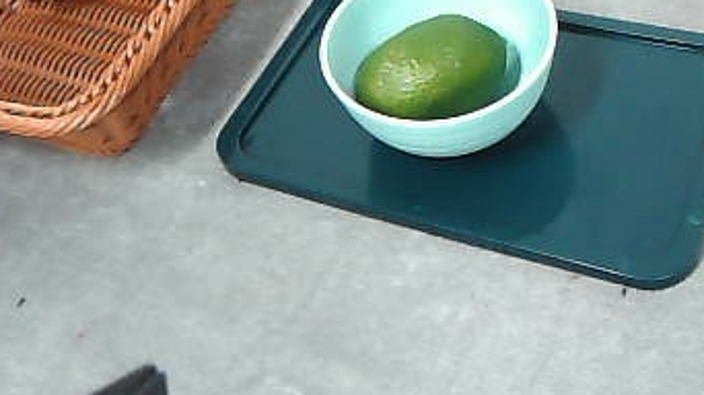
Operator: If the dark tray seen at [637, 155] were dragged vertically to the bottom of the photo, would the bottom-right quarter contain it?
Robot: Yes
Operator: Does the part of the dark tray seen at [637, 155] lie within pixel columns 0 to width / 2?
Robot: No
